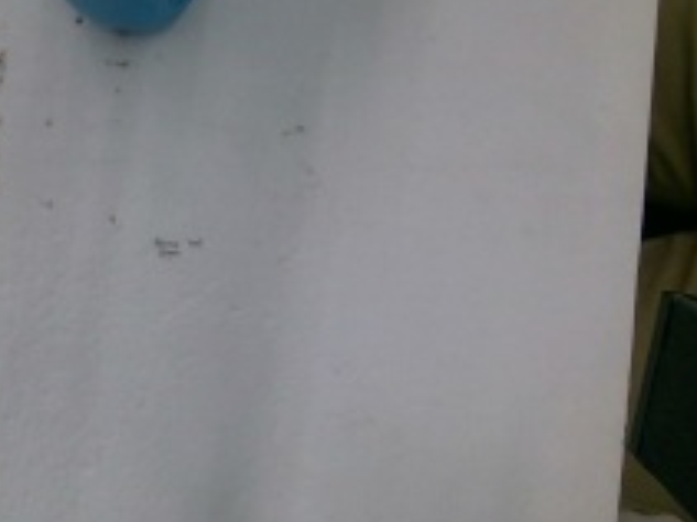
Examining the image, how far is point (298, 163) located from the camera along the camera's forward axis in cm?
24.9

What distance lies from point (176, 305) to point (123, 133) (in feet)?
0.202

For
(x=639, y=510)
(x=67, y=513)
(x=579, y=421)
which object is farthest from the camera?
(x=639, y=510)

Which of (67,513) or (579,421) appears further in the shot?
(579,421)

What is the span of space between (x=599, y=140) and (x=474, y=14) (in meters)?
0.062

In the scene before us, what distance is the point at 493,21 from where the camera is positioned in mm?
263

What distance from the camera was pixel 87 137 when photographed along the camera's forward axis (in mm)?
238

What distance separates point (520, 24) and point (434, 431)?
144 mm

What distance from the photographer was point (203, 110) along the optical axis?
9.64 inches

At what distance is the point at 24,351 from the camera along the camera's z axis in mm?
230

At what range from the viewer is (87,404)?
23.3 cm

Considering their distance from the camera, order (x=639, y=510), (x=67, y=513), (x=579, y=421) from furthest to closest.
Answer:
(x=639, y=510)
(x=579, y=421)
(x=67, y=513)

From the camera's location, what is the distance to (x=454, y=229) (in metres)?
0.257

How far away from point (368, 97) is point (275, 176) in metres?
0.042

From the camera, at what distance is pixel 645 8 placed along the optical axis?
27.3 cm

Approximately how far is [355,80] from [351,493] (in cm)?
14.2

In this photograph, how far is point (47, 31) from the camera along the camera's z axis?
238 mm

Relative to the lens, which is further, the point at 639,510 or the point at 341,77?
the point at 639,510

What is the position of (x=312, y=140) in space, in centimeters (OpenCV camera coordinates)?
(-1.3, -4.1, 25.0)

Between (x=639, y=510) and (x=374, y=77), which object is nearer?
(x=374, y=77)

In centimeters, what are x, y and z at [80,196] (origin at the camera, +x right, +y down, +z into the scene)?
(-9.1, -2.2, 23.6)

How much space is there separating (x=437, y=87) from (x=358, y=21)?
0.036 meters

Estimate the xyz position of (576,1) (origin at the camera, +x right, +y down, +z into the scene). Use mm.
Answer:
(77, -90, 269)
